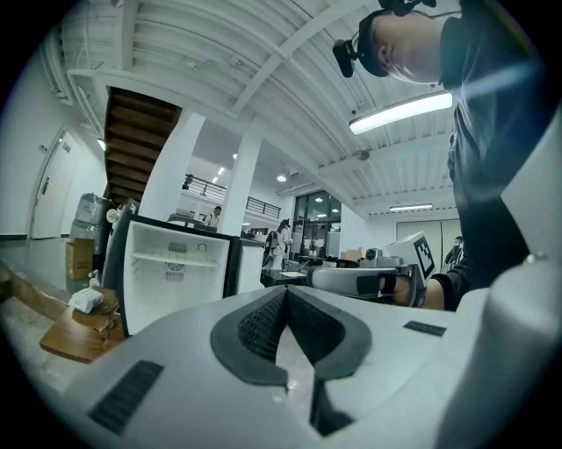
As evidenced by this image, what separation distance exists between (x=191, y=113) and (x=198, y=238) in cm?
181.2

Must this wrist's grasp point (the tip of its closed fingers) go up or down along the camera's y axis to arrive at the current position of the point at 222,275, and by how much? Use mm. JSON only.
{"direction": "down", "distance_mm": 184}

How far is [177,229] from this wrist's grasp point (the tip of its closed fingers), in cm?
49.8

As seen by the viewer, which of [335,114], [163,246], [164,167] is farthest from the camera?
[335,114]

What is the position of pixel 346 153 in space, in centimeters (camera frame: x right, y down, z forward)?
(111.2, -121.4, 206.1)

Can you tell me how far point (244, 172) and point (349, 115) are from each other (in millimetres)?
1538

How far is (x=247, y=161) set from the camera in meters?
1.52

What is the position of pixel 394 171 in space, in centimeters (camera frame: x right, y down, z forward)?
(226.2, -102.3, 213.5)

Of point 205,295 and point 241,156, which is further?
point 241,156

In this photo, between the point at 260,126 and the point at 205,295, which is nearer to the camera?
the point at 205,295

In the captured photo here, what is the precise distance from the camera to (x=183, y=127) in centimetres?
119.7

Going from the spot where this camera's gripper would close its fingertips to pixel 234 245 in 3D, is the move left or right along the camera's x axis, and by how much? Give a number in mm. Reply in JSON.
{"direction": "left", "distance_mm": 218}

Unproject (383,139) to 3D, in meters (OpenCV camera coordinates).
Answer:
(1.538, -1.263, 1.562)

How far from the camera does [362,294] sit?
0.422 ft

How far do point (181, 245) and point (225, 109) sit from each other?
1.71m

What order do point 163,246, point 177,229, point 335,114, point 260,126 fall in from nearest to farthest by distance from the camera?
1. point 177,229
2. point 163,246
3. point 335,114
4. point 260,126

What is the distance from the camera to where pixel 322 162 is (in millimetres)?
2500

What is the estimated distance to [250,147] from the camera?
1.57m

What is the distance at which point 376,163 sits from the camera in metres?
2.10

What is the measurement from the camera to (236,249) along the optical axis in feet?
1.78

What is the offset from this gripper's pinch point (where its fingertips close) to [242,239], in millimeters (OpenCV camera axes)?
(-185, 26, 453)

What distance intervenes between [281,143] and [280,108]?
21.40 inches

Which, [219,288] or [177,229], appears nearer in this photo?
[177,229]

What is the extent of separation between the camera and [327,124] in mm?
1594

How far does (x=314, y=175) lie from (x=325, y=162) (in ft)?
1.18

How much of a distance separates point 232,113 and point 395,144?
2422 mm

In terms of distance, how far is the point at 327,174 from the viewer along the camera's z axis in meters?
2.60
